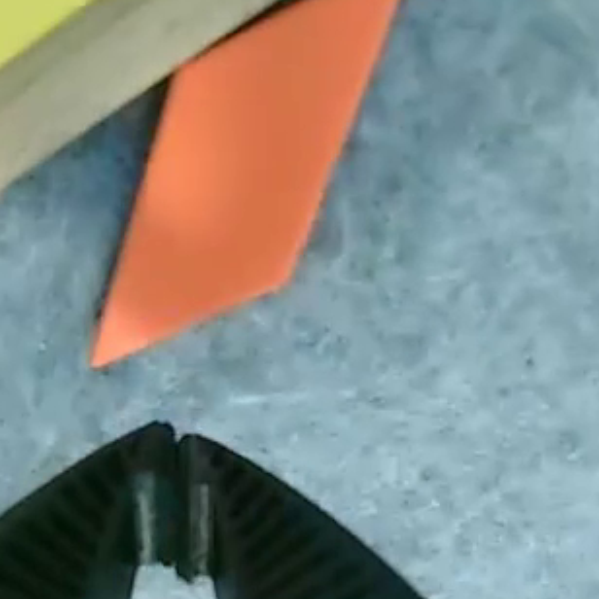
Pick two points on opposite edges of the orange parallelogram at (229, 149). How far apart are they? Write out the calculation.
Actual span ~ 2.5 cm
Edge pixels: (159, 122), (325, 187)
Span in the image = sqrt((325 - 159)**2 + (187 - 122)**2) = 178 px
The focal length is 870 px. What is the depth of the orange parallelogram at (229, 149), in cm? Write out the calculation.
Distance = focal length * actual span / span in the image = 870 * 2.5 / 178 = 12.2 cm
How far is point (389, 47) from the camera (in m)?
0.13
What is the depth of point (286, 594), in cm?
9.6
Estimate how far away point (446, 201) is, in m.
0.13
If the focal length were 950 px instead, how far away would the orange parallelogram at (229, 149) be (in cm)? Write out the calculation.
Distance = focal length * actual span / span in the image = 950 * 2.5 / 178 = 13.3 cm
